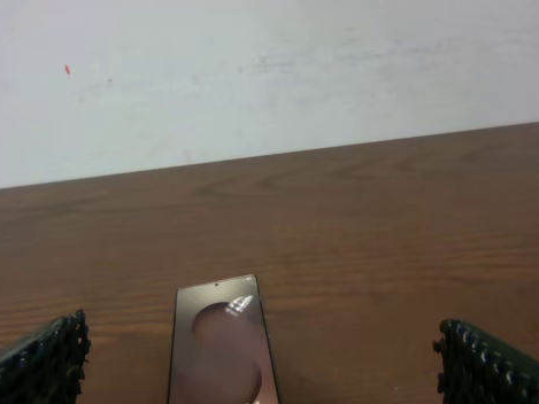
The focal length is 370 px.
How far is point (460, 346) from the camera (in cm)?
8.4
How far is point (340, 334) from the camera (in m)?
0.300
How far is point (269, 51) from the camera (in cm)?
54.6
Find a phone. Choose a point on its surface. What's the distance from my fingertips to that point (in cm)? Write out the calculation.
Where the fingertips would meet: pixel (268, 339), depth ≈ 9.5 cm
Phone: pixel (221, 368), depth ≈ 28.0 cm
Forward = object depth - fingertip depth = 28.0 - 9.5 = 18.5 cm
Right of the fingertips ≈ -3.7 cm
Down from the fingertips ≈ 8.8 cm
Distance = √(forward² + right² + down²) = √(18.5² + (-3.7)² + 8.8²) = 20.8 cm
